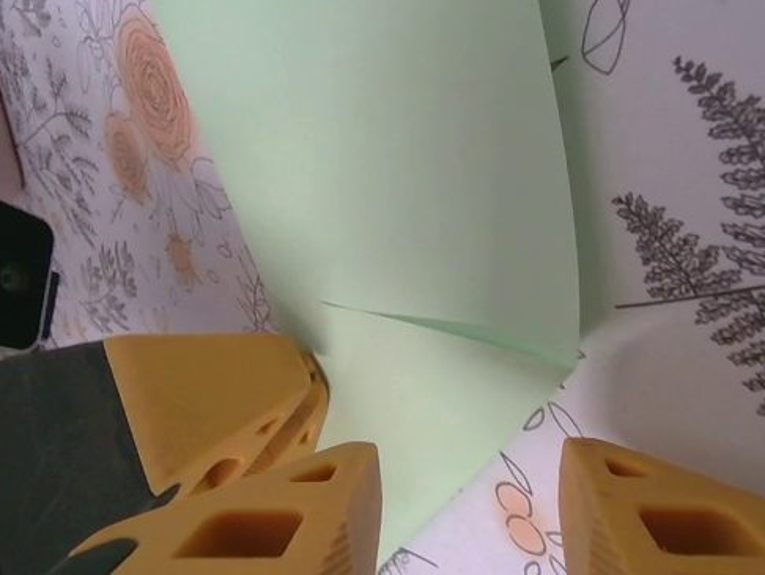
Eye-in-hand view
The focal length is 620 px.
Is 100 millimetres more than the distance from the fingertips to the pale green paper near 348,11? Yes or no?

yes

